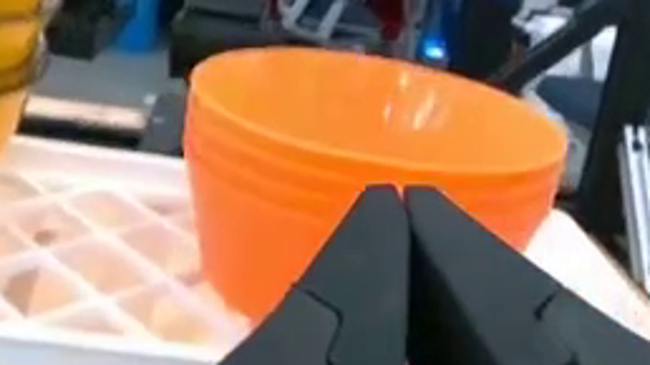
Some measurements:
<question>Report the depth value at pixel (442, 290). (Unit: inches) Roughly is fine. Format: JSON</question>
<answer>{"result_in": 3}</answer>
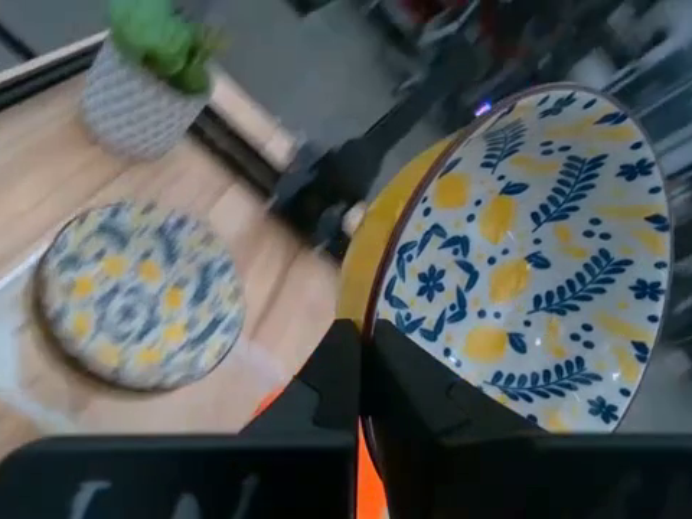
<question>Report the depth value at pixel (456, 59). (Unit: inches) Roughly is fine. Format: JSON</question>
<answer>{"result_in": 29}</answer>
